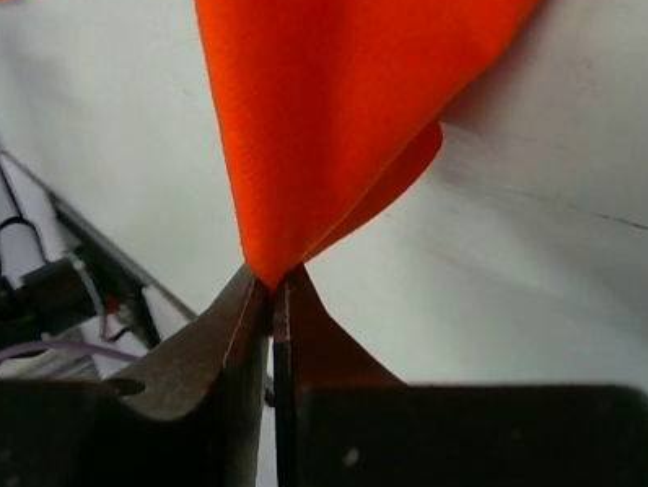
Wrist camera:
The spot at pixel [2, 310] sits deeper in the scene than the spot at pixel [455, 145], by 35 cm.
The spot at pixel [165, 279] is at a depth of 43 cm.
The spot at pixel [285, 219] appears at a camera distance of 13 cm.
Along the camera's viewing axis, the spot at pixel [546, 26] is 13 cm out.
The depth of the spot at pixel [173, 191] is 34 cm.
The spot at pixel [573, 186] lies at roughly 14 cm from the camera.
